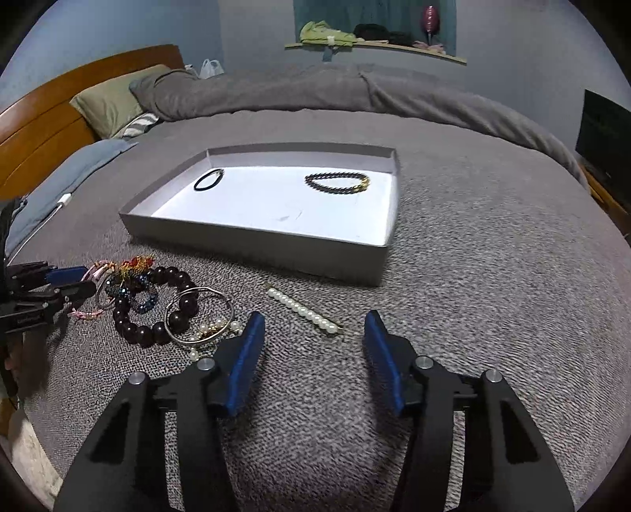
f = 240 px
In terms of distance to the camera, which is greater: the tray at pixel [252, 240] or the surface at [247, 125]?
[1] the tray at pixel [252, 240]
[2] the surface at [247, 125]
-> [2]
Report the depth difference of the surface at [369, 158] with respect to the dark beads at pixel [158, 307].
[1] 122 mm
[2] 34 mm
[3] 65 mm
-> [1]
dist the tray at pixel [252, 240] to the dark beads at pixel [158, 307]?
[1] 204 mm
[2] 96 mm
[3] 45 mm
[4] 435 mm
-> [2]
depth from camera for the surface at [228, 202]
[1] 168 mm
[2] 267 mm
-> [2]
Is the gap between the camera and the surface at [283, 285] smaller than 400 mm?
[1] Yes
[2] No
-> [1]
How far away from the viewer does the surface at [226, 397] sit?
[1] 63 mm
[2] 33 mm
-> [1]
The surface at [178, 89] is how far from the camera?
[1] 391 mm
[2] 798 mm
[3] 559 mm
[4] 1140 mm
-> [2]
